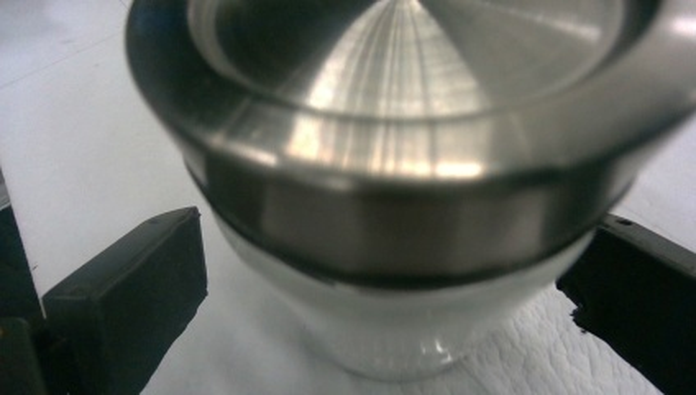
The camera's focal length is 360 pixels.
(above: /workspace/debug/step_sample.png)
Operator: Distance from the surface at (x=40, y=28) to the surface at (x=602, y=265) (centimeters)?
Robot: about 36.0 cm
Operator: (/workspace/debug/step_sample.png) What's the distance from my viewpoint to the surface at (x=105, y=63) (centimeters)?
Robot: about 22.8 cm
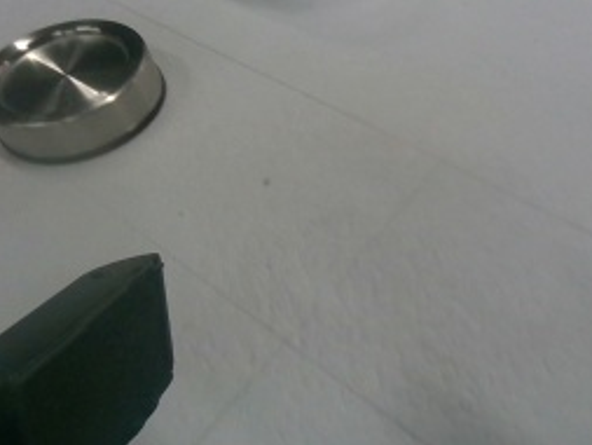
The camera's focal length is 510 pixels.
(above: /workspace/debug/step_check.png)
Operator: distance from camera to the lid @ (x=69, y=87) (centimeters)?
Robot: about 22.7 cm
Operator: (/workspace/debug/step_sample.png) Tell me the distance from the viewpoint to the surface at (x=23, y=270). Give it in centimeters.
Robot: about 14.9 cm
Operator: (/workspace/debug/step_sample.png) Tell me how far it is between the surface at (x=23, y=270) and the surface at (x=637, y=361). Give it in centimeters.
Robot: about 20.9 cm
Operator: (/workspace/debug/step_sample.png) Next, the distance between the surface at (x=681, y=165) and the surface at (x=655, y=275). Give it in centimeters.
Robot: about 12.1 cm
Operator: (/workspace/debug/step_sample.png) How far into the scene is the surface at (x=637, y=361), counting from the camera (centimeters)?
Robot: about 7.0 cm
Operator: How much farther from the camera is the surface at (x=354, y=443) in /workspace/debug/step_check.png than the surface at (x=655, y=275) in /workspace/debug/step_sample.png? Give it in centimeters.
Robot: 7.6 cm
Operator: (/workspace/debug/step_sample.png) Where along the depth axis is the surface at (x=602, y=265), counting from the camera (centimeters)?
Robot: about 7.4 cm
